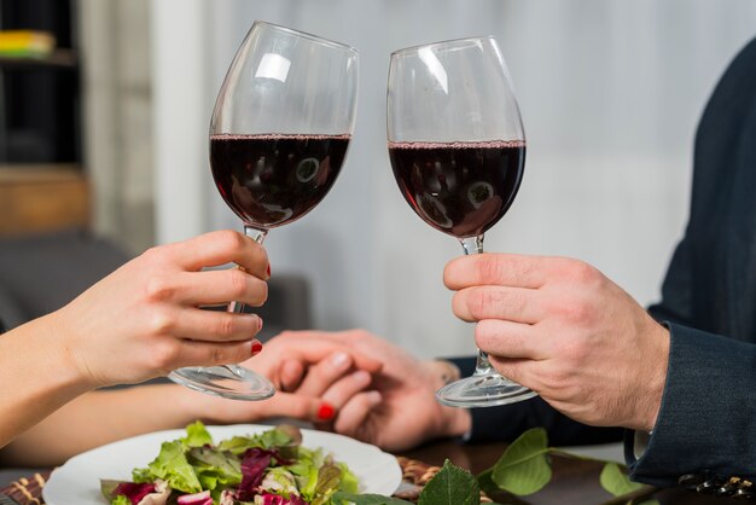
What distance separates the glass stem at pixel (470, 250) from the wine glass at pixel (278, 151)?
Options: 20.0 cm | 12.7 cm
12.7 cm
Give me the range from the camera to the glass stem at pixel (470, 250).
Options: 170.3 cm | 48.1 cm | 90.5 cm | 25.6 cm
90.5 cm
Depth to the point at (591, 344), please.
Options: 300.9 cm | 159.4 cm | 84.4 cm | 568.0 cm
84.4 cm
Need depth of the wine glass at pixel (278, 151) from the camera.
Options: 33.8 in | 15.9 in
33.8 in
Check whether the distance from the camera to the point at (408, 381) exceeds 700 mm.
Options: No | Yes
Yes
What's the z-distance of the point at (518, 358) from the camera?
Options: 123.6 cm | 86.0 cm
86.0 cm
